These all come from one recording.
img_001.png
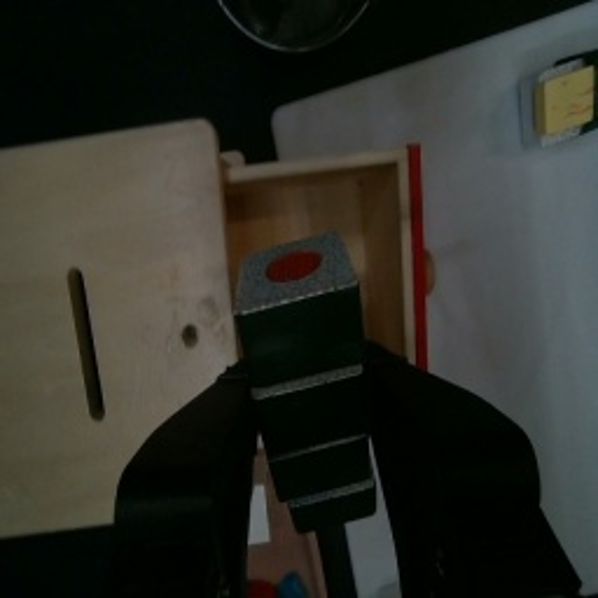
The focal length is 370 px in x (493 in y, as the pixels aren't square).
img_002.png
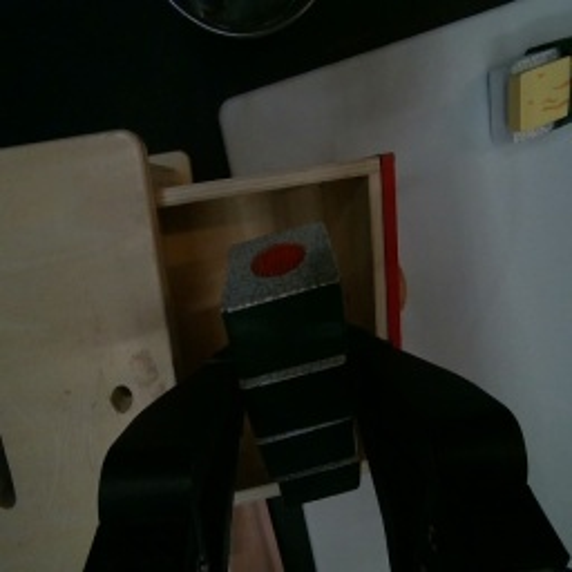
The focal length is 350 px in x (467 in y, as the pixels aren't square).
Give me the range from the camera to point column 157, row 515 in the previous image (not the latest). It's 6.9 cm away.
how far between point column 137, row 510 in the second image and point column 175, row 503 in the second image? The distance is about 0.8 cm.
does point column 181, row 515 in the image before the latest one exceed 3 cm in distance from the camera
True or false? true
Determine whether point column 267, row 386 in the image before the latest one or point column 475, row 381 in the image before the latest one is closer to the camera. Point column 267, row 386 in the image before the latest one is closer.
